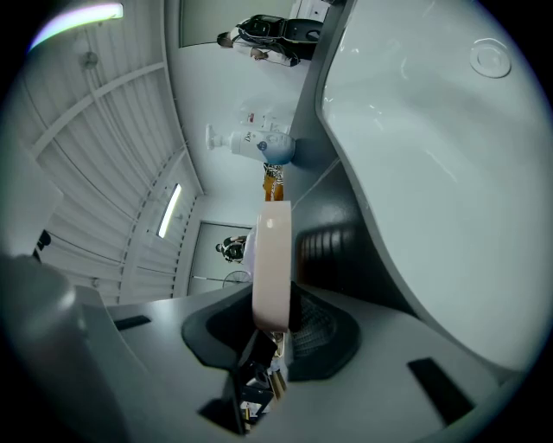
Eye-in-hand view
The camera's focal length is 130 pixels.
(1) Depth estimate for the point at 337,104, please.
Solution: 0.4 ft.
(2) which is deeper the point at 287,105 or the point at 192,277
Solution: The point at 192,277.
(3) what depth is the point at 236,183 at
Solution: 13.4 ft.
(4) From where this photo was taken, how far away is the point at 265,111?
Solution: 6.9 ft.
